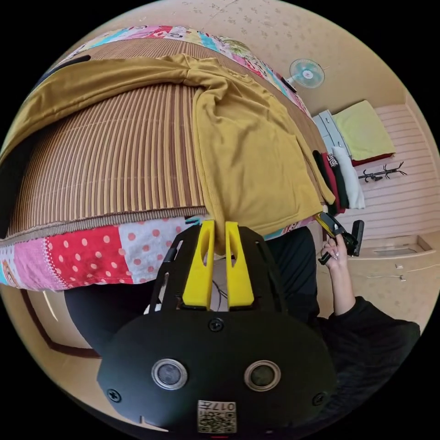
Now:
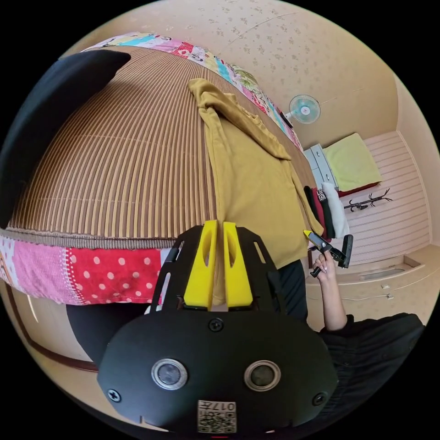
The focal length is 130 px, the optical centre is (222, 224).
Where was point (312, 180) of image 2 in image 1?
[322, 145]
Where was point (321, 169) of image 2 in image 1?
[333, 137]
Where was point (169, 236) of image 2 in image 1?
[126, 209]
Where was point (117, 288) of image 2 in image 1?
[87, 269]
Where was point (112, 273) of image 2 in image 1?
[79, 255]
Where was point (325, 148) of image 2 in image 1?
[335, 115]
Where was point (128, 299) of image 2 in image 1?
[102, 280]
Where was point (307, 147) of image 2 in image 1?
[315, 114]
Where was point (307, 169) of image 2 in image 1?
[315, 134]
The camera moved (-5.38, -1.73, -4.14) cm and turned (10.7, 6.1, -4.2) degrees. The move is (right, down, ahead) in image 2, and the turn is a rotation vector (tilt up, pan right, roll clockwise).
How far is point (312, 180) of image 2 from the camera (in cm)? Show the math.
Same point in image 1: (322, 145)
Lens distortion: too large to triangulate
Depth by eye ~ 94.7 cm
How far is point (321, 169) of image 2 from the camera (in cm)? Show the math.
Same point in image 1: (333, 137)
Lens distortion: too large to triangulate
Depth by eye ~ 157.1 cm
